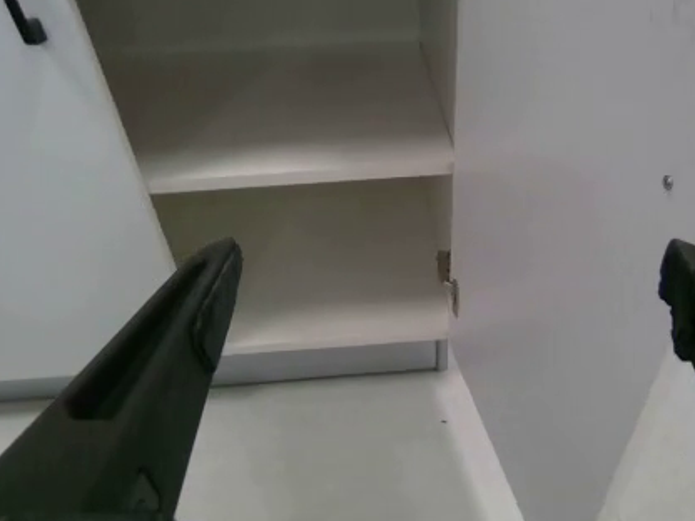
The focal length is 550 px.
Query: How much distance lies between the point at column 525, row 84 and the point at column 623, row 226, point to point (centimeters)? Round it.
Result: The distance is about 16 centimeters.
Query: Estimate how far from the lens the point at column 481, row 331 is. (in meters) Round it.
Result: It's roughly 0.62 meters from the lens.
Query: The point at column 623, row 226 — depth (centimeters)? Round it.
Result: It's about 29 centimeters away.
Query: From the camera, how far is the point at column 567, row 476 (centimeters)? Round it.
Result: It's roughly 42 centimeters from the lens.
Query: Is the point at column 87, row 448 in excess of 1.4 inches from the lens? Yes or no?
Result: yes
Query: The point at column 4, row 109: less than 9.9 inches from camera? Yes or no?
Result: no
